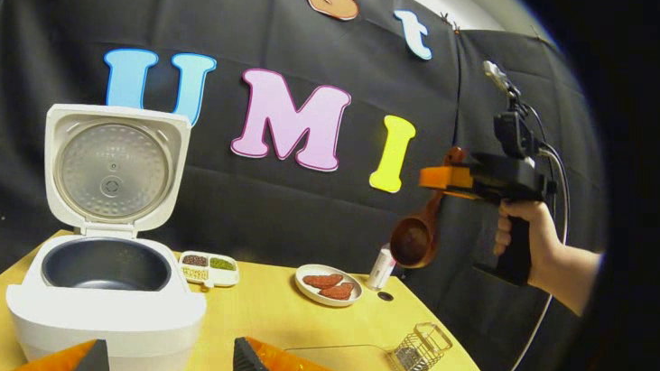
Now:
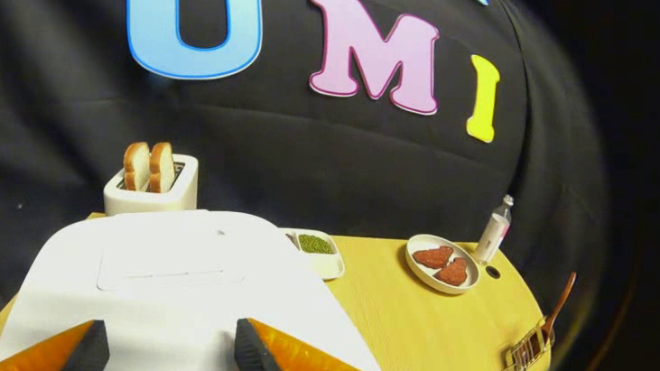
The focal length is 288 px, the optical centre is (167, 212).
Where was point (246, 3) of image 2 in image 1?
[193, 81]
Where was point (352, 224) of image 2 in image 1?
[255, 254]
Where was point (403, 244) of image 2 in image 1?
[295, 270]
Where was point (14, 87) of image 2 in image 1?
[17, 123]
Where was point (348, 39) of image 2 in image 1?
[266, 111]
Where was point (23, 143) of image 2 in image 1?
[16, 168]
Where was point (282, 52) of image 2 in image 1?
[214, 120]
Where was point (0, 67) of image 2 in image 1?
[9, 105]
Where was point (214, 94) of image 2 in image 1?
hidden
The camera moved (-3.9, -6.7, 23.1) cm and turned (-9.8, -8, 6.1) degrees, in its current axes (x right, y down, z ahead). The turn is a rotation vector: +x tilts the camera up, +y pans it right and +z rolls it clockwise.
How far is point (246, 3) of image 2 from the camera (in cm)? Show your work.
Same point in image 1: (193, 81)
Lens distortion: too large to triangulate
Estimated depth: about 43.1 cm
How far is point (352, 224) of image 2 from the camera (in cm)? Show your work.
Same point in image 1: (255, 254)
Lens distortion: too large to triangulate
Estimated depth: about 61.2 cm
